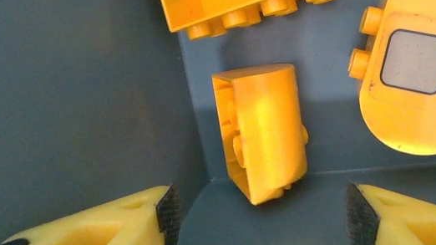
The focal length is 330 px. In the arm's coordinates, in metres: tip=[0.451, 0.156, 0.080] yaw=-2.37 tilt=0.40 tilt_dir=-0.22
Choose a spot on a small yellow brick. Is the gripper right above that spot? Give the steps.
Small yellow brick: pixel (260, 132)
Going straight down, the gripper lands at: (278, 165)
Gap right in the image ~ -0.006 m
Gap up in the image ~ 0.013 m
Image right, in the arm's axes = (cos(yaw), sin(yaw)) = (cos(-2.37), sin(-2.37)) = (-0.717, -0.697)
Image up, in the arm's axes = (-sin(yaw), cos(yaw)) = (0.697, -0.717)
Move = gap right * image right + gap up * image up = -0.006 * (-0.717, -0.697) + 0.013 * (0.697, -0.717) = (0.013, -0.005) m
Goal = tip + move = (0.451, 0.156) + (0.013, -0.005) = (0.464, 0.151) m
Length of the move = sqrt(0.013**2 + (-0.005)**2) = 0.014 m
Lined up (within 0.02 m)? 0.014 < 0.02, so yes
